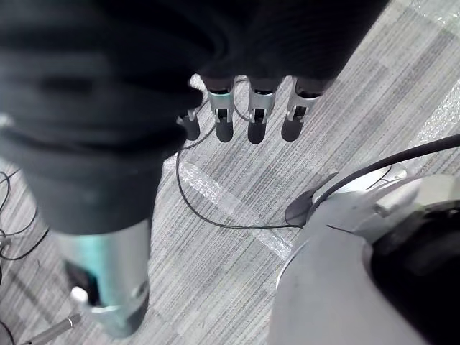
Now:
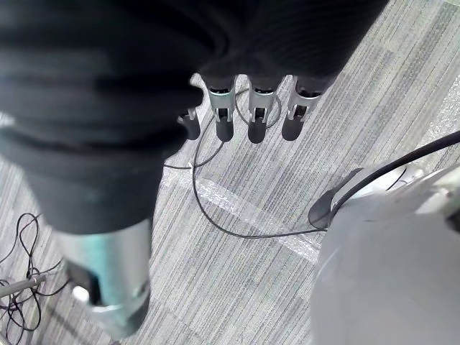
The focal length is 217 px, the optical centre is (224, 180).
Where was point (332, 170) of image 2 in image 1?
[313, 172]
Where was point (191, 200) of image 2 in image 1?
[172, 182]
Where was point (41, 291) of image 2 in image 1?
[4, 254]
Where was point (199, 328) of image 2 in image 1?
[163, 309]
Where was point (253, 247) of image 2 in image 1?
[227, 236]
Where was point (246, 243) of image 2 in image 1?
[221, 231]
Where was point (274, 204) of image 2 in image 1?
[253, 197]
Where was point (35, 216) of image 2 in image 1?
[8, 176]
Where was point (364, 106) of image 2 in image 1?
[352, 115]
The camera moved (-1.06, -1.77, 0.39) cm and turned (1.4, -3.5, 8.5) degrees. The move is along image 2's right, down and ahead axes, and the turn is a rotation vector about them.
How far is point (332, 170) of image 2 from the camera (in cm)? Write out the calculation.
Match in image 1: (313, 172)
Lens distortion: small
Corrected for the turn = (313, 172) rotated by (-1.4, 3.5, -8.5) degrees = (327, 163)
Parallax in y = 163 - 170 = -7 px, too small to triangulate
Depth by eye ~ 55.2 cm
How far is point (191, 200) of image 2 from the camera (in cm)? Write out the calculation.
Match in image 1: (172, 182)
Lens distortion: small
Corrected for the turn = (172, 182) rotated by (-1.4, 3.5, -8.5) degrees = (187, 194)
Parallax in y = 194 - 200 = -6 px, too small to triangulate
Depth by eye ~ 66.0 cm
